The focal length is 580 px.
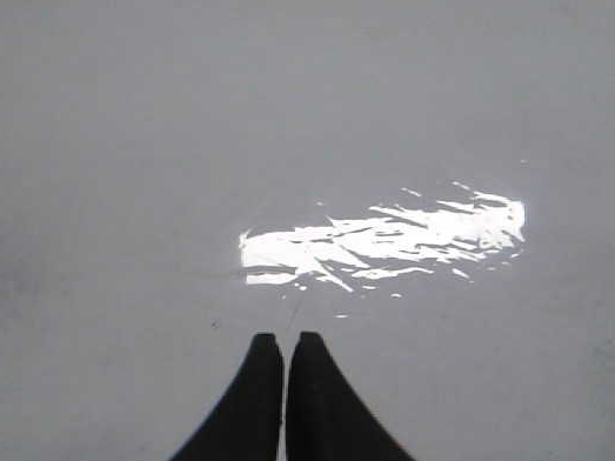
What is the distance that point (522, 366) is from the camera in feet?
0.921

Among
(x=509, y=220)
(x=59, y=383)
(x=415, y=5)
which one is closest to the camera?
(x=59, y=383)

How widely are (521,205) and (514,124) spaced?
5.5 centimetres

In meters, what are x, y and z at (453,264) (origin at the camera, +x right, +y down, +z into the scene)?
(0.075, 0.017, 0.302)

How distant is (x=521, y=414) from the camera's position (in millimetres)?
271

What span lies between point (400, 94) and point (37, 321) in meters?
0.233

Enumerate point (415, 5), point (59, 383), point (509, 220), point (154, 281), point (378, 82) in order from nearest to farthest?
point (59, 383) → point (154, 281) → point (509, 220) → point (378, 82) → point (415, 5)

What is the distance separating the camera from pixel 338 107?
1.111 ft

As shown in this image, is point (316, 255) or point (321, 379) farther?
point (316, 255)

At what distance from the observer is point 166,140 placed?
0.315 metres

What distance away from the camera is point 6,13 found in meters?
0.341

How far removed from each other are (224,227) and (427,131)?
0.434 ft

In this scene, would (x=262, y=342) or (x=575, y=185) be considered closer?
(x=262, y=342)

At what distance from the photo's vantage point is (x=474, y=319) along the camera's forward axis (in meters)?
0.289

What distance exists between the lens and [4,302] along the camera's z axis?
266 millimetres

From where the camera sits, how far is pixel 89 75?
0.328 m

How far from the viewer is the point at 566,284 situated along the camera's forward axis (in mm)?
303

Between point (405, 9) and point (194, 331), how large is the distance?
24.9 cm

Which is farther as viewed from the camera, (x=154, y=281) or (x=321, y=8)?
(x=321, y=8)

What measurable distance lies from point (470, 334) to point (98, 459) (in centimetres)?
17.6

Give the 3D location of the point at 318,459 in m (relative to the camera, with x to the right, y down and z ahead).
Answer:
(0.001, 0.028, 0.074)

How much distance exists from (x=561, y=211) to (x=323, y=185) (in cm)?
13.0

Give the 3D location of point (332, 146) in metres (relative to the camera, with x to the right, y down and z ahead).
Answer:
(0.014, -0.048, 0.326)
